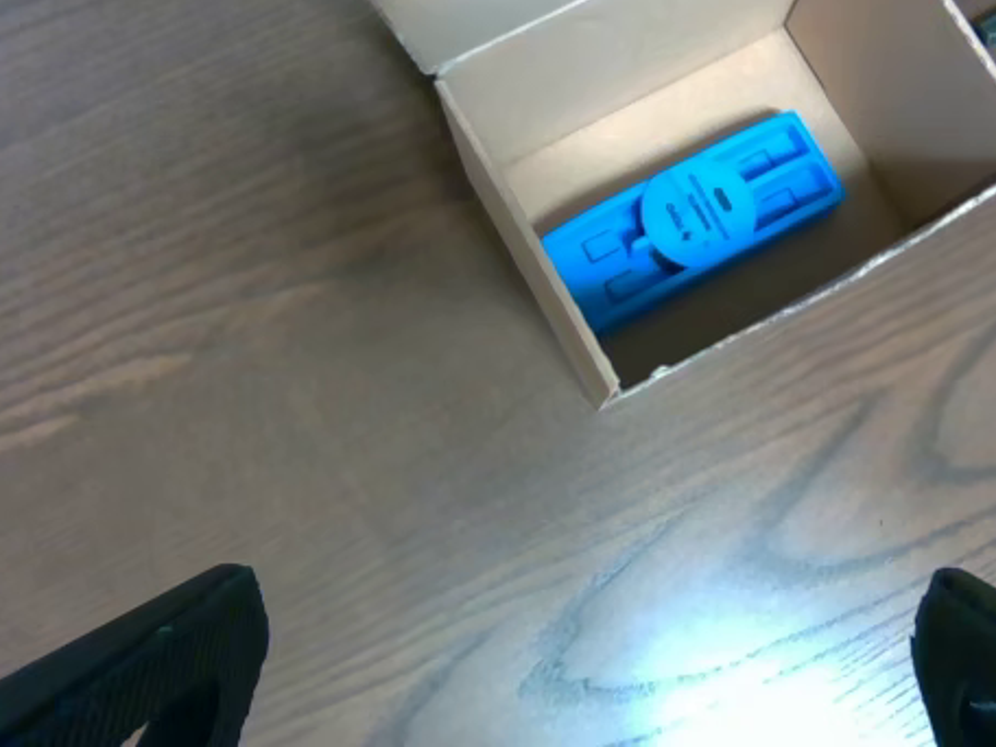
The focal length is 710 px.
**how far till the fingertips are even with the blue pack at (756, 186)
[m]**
0.270

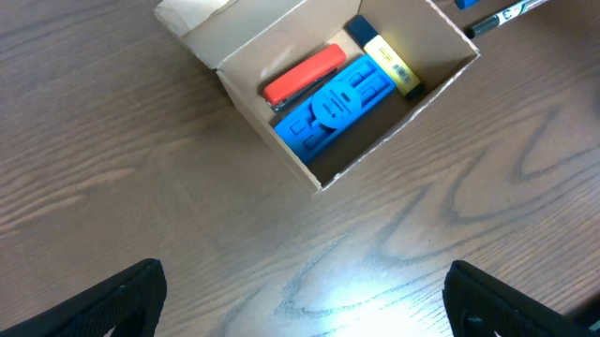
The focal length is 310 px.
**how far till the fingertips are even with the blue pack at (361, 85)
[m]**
0.276

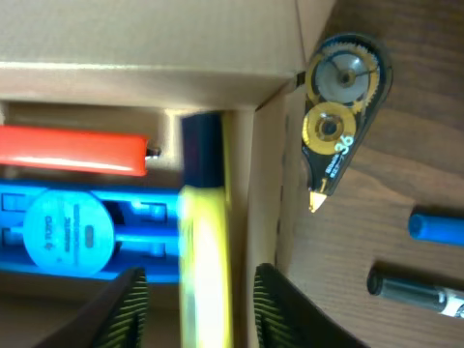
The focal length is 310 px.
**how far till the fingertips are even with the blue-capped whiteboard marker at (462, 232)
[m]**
0.072

